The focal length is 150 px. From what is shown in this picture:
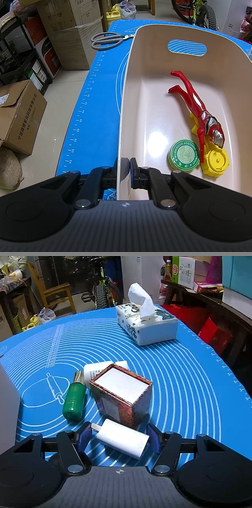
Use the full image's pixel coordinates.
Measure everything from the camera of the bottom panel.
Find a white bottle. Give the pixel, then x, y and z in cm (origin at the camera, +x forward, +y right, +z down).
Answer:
(94,370), at (19.6, -4.2, -1.6)

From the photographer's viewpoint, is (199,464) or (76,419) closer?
(199,464)

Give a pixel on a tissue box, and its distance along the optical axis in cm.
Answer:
[146,326], 26.1 cm

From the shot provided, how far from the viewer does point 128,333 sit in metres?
0.32

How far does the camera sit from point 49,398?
0.21 metres

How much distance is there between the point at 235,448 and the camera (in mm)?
139

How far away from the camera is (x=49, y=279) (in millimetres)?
1869

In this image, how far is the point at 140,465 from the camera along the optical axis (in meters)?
0.14

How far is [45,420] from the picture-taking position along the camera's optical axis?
0.611ft

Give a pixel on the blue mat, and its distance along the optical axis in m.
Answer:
[190,382], 0.220 m

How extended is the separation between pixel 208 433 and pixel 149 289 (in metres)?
1.37

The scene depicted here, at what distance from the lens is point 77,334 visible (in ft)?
1.15

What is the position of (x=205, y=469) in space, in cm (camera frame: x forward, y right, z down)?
(4.9, 3.6, 3.7)

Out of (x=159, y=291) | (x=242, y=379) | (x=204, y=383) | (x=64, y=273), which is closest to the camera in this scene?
(x=204, y=383)

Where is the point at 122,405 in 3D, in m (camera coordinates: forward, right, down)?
(0.135, -0.003, 0.021)

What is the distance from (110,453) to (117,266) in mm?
2077

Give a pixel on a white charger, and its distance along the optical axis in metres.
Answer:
(123, 439), 0.115 metres

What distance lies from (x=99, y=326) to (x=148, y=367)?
0.666ft

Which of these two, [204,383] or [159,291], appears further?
[159,291]

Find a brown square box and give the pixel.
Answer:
[123, 391]

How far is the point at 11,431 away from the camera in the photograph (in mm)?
150

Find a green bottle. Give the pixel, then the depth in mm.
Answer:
[73, 399], 182 mm

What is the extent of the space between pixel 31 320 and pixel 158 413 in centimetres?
167.1
